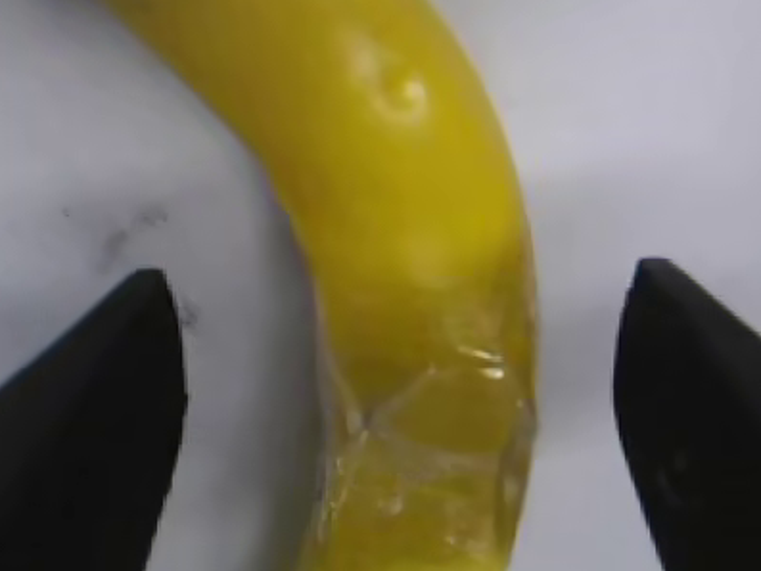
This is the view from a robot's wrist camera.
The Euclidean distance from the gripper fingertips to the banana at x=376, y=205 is 2.5 cm.
